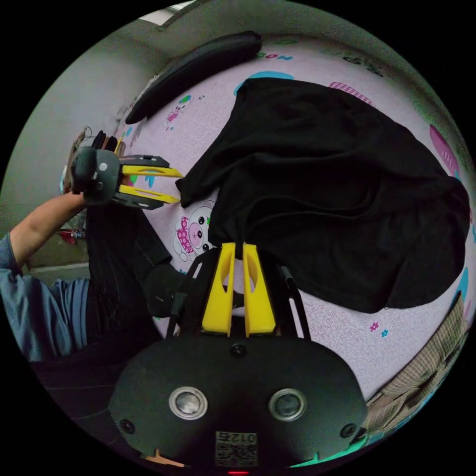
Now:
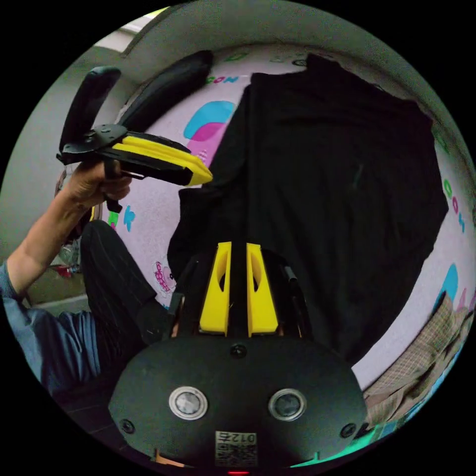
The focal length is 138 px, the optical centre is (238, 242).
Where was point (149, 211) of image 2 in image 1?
[182, 163]
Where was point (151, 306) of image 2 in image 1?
[166, 269]
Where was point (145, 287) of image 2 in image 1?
[160, 247]
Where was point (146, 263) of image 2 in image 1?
[167, 220]
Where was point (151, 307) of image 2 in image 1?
[165, 271]
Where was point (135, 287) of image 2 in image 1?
[148, 246]
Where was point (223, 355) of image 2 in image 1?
on the gripper
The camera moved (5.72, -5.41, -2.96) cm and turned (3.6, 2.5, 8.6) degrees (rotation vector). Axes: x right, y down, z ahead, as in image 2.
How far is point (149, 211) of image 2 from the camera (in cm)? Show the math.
Same point in image 1: (182, 163)
Lens distortion: too large to triangulate
Estimated depth ~ 27.1 cm
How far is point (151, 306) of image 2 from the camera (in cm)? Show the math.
Same point in image 1: (166, 269)
Lens distortion: too large to triangulate
Estimated depth ~ 24.0 cm
